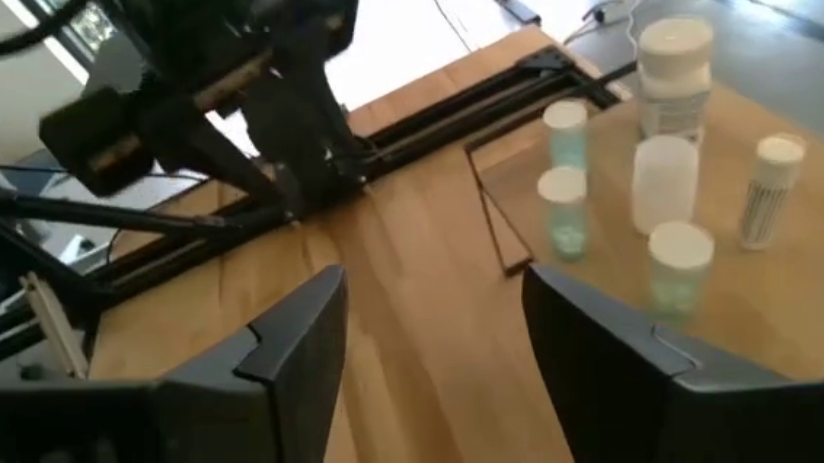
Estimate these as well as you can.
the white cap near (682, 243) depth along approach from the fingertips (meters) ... 0.105
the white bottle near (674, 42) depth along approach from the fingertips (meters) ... 0.203
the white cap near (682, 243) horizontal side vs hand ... right
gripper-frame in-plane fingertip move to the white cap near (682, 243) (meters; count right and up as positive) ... +0.124, -0.041
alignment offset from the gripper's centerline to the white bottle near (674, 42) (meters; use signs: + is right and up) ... +0.157, +0.047
